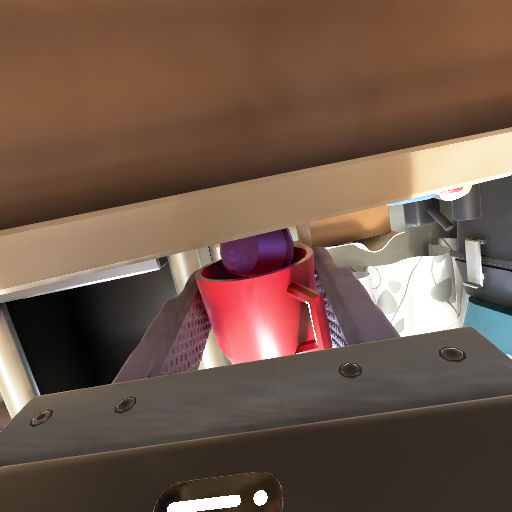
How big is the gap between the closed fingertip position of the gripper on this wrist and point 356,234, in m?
0.26

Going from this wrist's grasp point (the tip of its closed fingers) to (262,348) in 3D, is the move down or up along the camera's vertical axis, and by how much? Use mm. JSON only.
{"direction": "down", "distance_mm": 30}

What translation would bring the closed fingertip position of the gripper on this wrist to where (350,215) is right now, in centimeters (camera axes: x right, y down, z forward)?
(12.1, -6.6, 21.9)

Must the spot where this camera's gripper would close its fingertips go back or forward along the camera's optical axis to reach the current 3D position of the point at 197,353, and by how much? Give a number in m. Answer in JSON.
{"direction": "back", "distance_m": 0.050}

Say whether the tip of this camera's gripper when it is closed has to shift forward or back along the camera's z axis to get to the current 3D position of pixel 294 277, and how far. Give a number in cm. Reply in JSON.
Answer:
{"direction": "back", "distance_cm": 4.9}

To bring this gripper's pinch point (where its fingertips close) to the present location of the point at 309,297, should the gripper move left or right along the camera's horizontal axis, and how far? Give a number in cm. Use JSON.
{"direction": "right", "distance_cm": 1.8}

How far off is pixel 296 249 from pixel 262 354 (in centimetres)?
6.1

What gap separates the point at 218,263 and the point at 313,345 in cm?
7.5

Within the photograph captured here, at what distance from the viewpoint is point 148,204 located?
0.272 ft

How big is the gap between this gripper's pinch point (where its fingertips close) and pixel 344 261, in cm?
51.7

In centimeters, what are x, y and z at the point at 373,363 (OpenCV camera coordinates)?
(2.5, 2.3, 6.5)

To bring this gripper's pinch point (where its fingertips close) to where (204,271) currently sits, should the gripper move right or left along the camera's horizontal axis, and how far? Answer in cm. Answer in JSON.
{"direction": "left", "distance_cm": 3.1}

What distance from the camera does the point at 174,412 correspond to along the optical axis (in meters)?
0.06

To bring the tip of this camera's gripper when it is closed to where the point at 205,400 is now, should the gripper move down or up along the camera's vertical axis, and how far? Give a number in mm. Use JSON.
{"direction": "down", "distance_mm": 18}

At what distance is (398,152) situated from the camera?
96mm

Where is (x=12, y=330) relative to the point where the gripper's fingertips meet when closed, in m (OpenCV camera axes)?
(-0.180, 0.042, 0.037)

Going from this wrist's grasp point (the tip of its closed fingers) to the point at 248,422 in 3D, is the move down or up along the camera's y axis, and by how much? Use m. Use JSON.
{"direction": "down", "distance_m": 0.019}

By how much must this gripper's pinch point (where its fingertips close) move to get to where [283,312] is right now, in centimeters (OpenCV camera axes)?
(0.9, 1.3, -4.9)

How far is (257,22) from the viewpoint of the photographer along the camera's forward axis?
108mm

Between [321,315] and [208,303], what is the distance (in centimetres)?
5.4
